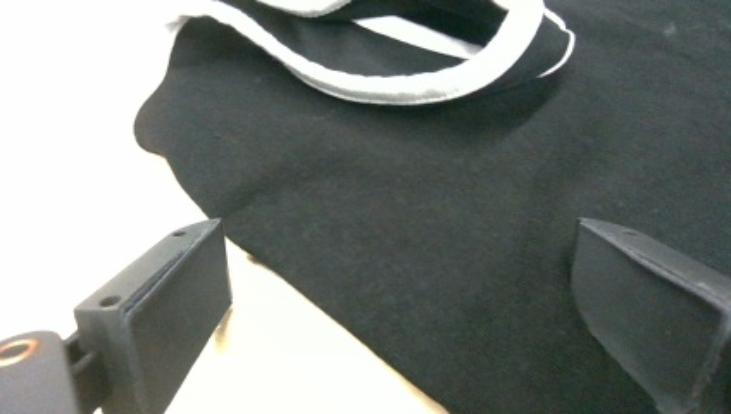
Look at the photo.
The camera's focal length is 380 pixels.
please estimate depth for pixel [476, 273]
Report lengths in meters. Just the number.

0.090

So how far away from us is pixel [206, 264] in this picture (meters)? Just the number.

0.076

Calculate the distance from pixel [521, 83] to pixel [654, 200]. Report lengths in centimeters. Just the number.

5.9

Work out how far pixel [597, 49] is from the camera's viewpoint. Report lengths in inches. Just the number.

5.9

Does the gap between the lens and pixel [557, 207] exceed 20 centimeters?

No

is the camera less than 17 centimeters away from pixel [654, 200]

Yes

